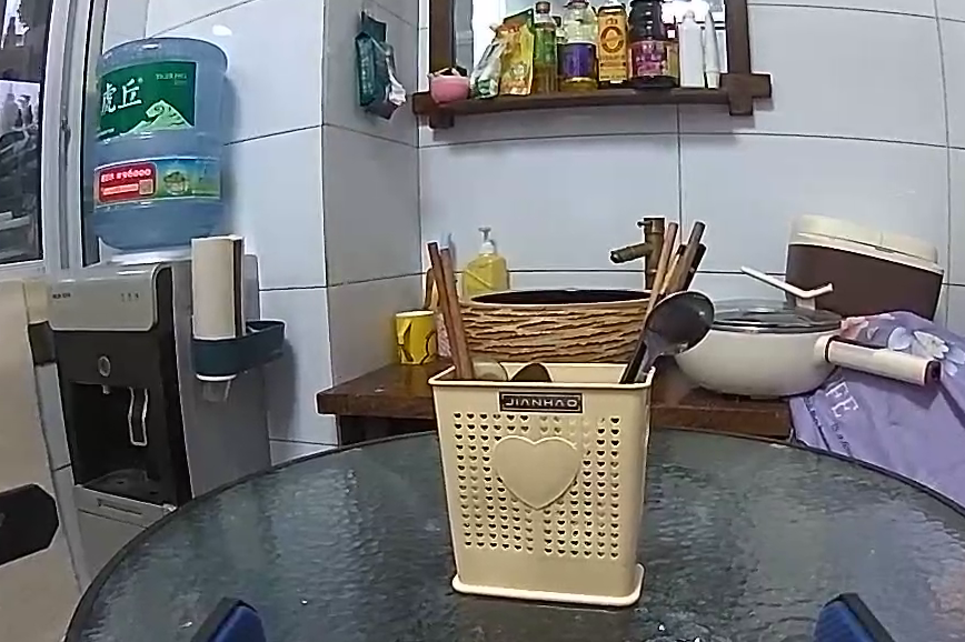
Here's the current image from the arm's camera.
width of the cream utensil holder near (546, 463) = 13.4 cm
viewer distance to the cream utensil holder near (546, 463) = 44.2 cm
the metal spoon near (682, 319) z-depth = 44.6 cm
